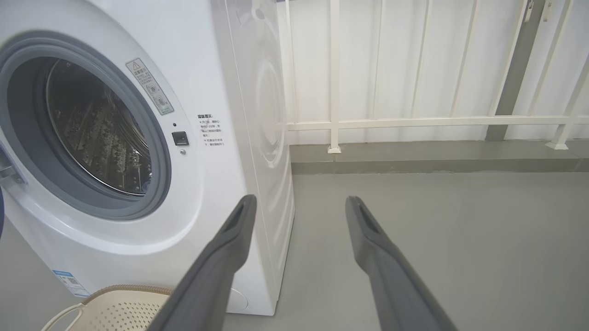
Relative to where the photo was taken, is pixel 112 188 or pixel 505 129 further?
pixel 505 129

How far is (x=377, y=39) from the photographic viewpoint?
971 mm

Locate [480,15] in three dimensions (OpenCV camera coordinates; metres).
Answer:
(0.762, -0.607, 0.882)

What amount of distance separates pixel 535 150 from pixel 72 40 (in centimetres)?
158.8

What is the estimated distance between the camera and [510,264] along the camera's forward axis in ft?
1.90

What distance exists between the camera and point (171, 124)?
332 mm

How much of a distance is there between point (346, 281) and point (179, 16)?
646 millimetres

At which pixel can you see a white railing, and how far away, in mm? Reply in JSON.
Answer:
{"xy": [414, 121], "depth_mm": 1067}

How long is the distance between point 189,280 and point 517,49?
1386 millimetres

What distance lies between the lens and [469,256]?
62.2 centimetres

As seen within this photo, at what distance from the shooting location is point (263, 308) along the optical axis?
1.618 feet

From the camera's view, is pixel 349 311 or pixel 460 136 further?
pixel 460 136

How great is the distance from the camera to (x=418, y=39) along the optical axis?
3.121ft

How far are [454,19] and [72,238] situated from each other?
1.42 metres

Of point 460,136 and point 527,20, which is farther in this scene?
point 460,136

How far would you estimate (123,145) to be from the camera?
1.724 feet

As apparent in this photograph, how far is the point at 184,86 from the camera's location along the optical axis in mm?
288

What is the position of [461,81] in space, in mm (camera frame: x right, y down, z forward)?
(728, -361, 964)
